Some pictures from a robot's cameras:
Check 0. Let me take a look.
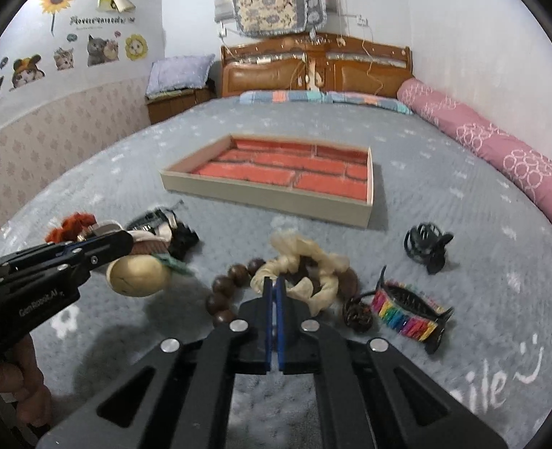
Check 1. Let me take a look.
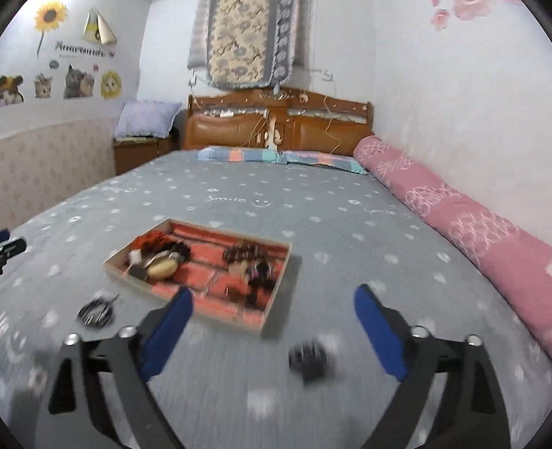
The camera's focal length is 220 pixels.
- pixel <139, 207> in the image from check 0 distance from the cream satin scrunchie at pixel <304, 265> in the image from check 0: 28.9 cm.
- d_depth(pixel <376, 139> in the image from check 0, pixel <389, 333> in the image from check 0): 43.3 cm.
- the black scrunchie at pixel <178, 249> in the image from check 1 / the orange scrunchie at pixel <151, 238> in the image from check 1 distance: 6.3 cm.
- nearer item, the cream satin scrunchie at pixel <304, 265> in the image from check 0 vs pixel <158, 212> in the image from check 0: The cream satin scrunchie at pixel <304, 265> in the image from check 0.
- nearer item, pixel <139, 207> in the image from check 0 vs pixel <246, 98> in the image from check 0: Pixel <139, 207> in the image from check 0.
